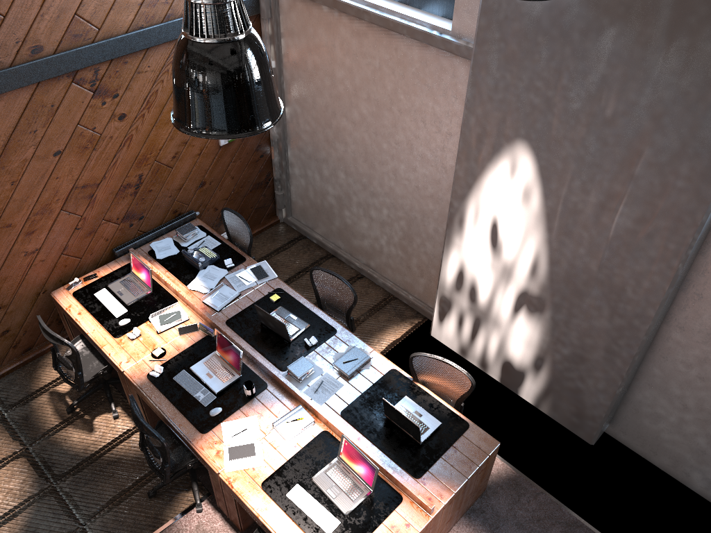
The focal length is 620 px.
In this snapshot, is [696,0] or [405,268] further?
[405,268]

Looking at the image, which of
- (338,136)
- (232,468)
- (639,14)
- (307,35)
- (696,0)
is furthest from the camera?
(338,136)

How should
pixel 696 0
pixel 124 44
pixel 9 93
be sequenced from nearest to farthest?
1. pixel 696 0
2. pixel 9 93
3. pixel 124 44

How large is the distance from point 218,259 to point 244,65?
4.42 meters

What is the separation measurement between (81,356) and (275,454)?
7.57ft

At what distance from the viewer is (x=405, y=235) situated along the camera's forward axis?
6583 mm

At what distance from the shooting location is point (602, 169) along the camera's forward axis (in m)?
4.21

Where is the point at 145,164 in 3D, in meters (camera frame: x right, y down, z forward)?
(-2.14, -1.04, 6.26)

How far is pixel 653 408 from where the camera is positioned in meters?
5.31

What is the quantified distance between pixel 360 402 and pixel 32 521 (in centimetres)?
289

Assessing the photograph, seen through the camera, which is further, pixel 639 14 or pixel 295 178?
pixel 295 178

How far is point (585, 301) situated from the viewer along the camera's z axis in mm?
4855

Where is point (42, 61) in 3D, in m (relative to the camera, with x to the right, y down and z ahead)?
(-2.55, -1.67, 5.01)

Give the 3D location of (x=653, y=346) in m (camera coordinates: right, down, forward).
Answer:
(2.42, 0.65, 5.00)

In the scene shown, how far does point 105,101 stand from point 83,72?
34cm

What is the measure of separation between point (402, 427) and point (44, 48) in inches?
166

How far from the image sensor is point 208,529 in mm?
5071

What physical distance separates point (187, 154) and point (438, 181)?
2.72 m

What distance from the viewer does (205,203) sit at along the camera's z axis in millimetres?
7124

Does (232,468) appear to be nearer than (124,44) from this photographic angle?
Yes

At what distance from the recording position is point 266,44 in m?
6.56

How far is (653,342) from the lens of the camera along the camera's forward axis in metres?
4.99

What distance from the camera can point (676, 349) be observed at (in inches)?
191
